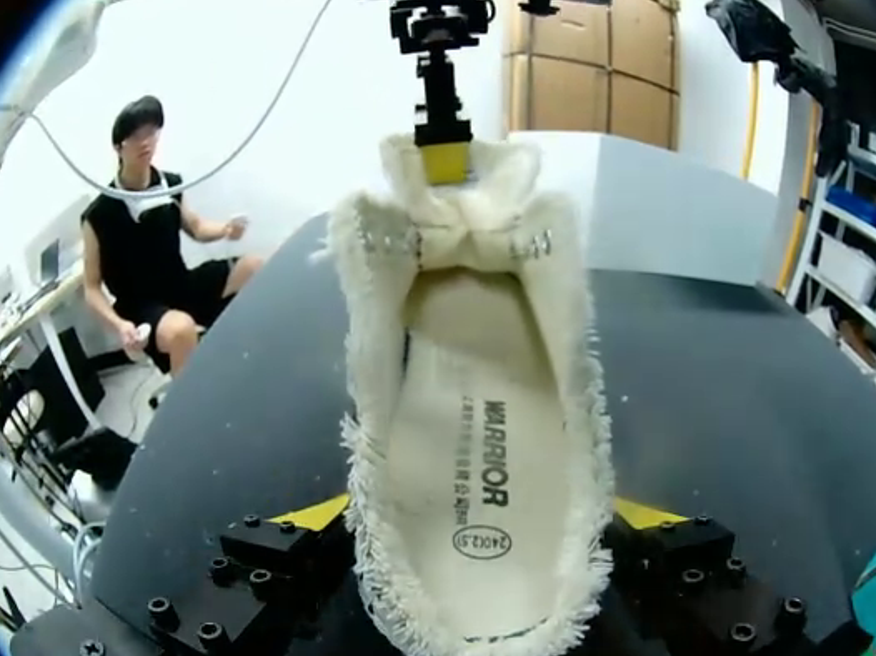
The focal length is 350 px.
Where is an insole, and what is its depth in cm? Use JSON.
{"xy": [477, 465], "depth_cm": 11.8}
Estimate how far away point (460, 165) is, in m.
0.187
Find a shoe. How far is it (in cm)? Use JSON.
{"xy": [477, 428], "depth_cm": 12.9}
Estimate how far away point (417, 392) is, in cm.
13.8
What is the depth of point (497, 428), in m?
0.129
